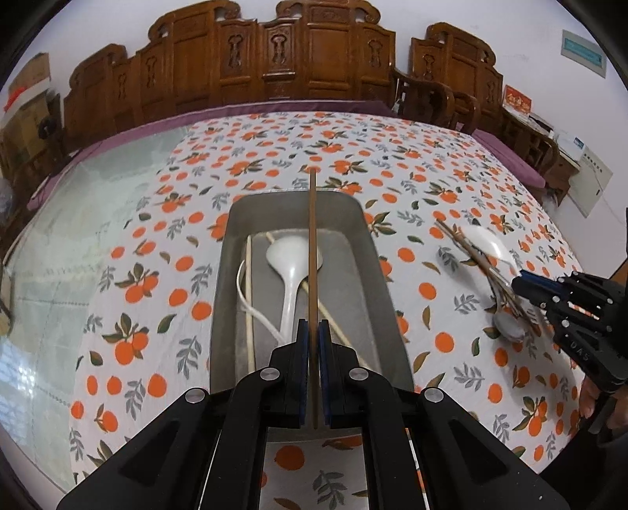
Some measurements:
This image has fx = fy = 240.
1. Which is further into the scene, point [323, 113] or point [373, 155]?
point [323, 113]
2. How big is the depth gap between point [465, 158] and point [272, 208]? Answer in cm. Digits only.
21.5
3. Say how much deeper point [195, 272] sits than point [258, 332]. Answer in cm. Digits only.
3.7
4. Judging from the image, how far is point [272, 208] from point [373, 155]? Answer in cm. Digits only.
26.1
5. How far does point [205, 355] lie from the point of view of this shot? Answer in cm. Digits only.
18.1
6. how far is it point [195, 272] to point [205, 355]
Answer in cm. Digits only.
9.2
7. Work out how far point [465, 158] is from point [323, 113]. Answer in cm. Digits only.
38.0
